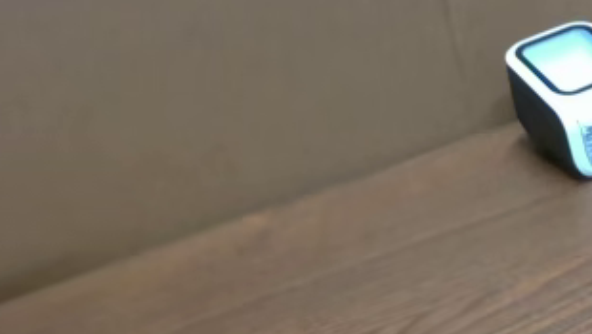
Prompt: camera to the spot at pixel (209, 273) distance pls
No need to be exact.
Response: 549 mm

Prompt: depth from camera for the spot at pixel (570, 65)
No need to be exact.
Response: 484 mm

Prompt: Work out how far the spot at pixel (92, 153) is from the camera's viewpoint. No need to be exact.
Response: 629 mm

